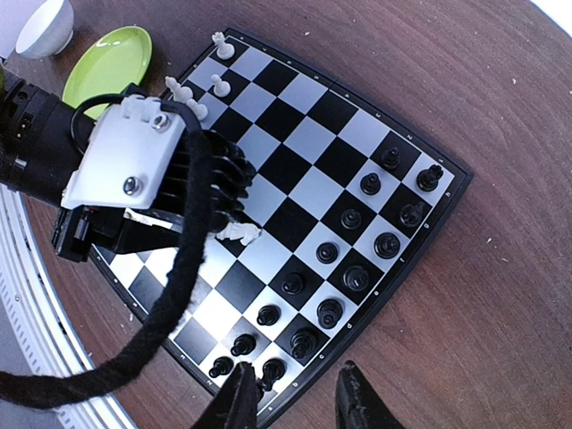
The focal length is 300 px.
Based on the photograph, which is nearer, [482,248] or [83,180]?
[83,180]

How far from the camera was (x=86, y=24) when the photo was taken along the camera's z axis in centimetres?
36.2

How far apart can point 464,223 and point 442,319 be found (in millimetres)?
81

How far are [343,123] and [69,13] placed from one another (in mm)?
473

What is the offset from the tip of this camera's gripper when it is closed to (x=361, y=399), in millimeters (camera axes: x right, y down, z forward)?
(17, -6, -25)

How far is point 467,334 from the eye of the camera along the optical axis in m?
0.210

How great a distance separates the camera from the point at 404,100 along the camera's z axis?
0.252 meters

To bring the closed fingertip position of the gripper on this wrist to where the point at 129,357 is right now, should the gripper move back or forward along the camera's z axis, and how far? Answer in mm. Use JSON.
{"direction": "back", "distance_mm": 41}

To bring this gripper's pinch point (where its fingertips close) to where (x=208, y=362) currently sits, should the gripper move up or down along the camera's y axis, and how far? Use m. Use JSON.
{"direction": "down", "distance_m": 0.070}

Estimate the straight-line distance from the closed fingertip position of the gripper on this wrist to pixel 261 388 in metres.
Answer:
0.149

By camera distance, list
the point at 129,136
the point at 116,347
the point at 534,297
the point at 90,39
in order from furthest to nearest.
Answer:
the point at 90,39
the point at 116,347
the point at 534,297
the point at 129,136

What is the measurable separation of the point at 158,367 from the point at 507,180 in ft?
1.207

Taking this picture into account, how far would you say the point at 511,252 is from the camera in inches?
8.43

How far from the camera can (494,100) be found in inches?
9.35

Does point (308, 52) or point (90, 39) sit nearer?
point (308, 52)

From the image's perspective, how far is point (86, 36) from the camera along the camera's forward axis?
13.92 inches

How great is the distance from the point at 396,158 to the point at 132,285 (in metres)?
0.250

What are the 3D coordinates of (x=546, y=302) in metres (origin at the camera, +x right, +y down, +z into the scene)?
(0.233, 0.082, 0.199)

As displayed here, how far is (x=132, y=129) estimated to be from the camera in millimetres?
106

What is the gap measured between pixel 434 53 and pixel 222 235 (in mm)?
268

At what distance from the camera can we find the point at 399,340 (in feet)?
0.720

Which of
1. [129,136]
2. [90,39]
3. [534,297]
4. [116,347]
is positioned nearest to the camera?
[129,136]

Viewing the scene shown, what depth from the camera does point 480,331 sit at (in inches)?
8.20

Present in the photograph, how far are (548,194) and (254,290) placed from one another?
28.2 centimetres

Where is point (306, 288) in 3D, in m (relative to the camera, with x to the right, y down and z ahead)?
(0.011, 0.057, 0.222)

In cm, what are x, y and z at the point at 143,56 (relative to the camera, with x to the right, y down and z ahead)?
(-17.6, -18.6, 30.1)

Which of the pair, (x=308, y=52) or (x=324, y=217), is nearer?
(x=324, y=217)
